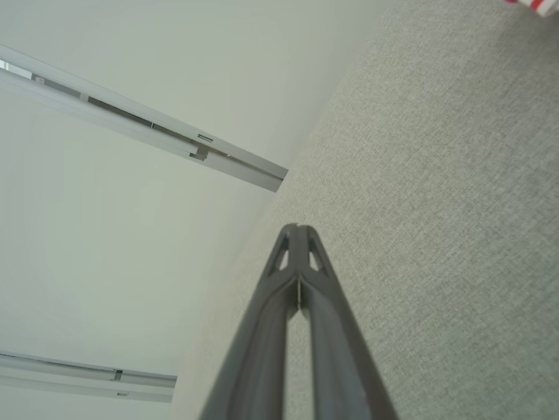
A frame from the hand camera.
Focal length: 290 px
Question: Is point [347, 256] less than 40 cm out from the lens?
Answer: yes

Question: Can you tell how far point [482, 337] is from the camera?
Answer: 12.7 cm

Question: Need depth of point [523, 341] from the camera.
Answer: 11.3 cm

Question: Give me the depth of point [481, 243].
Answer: 13.9 cm

